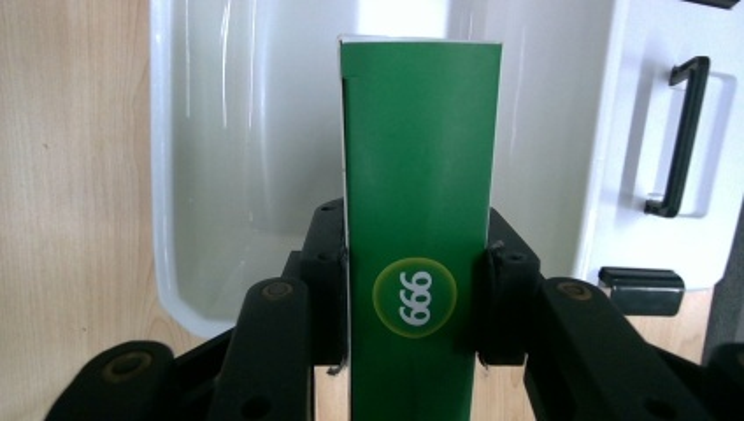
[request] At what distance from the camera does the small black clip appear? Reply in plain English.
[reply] I'd estimate 0.28 m.
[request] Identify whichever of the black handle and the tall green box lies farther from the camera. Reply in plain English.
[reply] I'd go with the black handle.
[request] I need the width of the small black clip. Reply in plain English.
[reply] I'd put it at 0.03 m.
